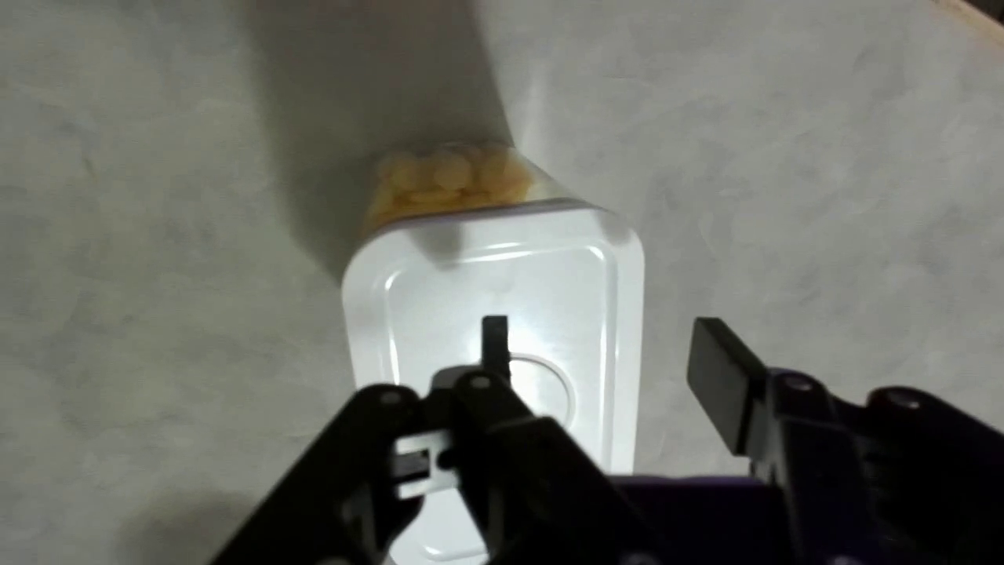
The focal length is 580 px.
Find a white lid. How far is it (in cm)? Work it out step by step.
Location: (531, 264)
Endpoints: (347, 326), (640, 340)
Apparent size = sqrt((640 - 347)**2 + (340 - 326)**2) = 293 px
Physical size ~ 10.6 cm
Depth = focal length * physical size / apparent size = 580 * 10.6 / 293 = 21.0 cm
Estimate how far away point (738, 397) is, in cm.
13.6
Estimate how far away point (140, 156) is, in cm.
31.0
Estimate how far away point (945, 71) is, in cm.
37.9
